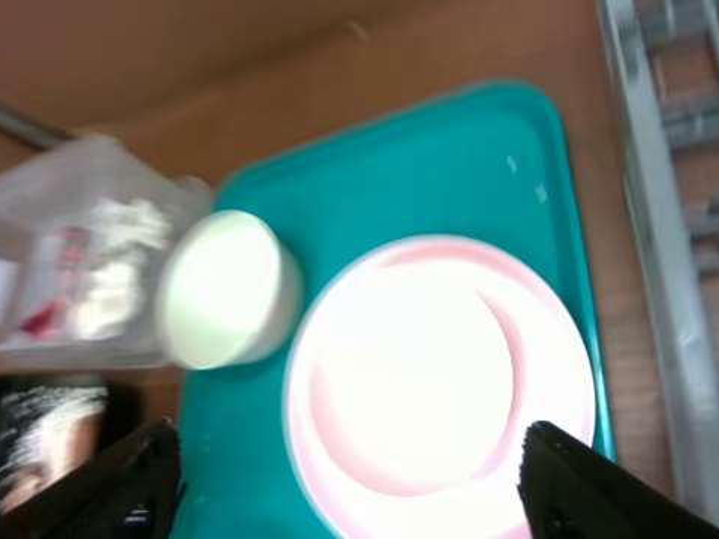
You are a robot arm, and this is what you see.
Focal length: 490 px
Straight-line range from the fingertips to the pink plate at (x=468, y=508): 8 inches.
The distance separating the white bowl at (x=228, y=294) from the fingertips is 12 inches.
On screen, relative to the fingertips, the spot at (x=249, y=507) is lower.
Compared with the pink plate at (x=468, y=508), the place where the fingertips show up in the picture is higher.
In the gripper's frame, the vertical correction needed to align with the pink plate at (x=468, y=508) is 6 inches down.
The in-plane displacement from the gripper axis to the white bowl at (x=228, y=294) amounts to 4 inches left and 4 inches down.
